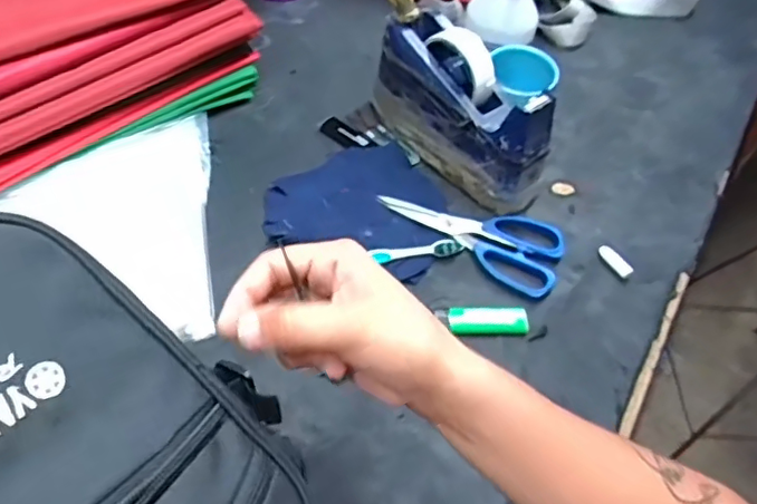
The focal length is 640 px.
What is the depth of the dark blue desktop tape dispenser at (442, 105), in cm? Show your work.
Endpoints: (380, 52), (544, 167)
Physical span ≈ 19.9 cm
Apparent span = √((544 − 380)² + (167 − 52)²) = 200 px
Distance from the camera = focal length × physical span / apparent span = 640 × 19.9 / 200 = 63.7 cm
